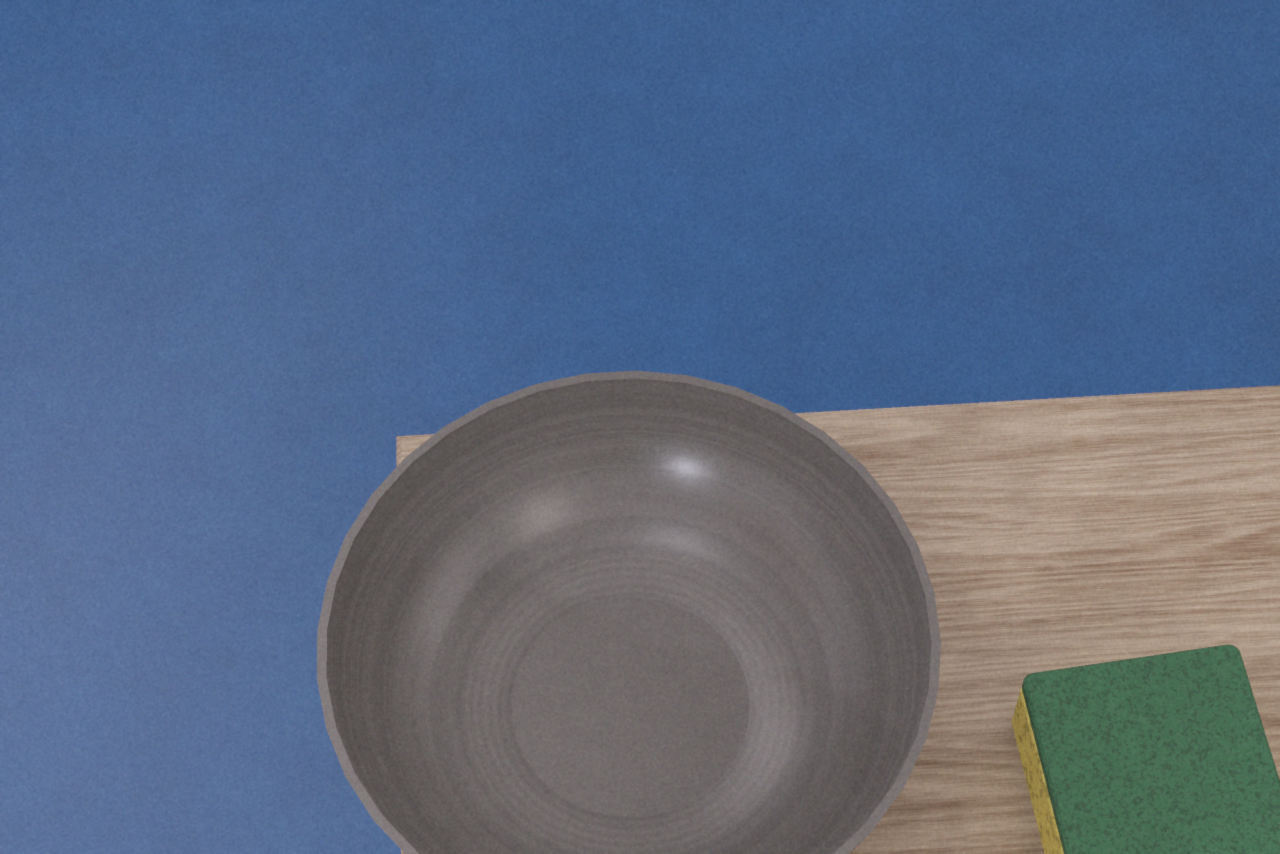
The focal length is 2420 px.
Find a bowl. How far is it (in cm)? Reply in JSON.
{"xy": [628, 630], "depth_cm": 81.2}
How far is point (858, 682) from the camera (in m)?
0.79
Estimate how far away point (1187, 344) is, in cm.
173.8
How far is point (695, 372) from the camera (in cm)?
173.1
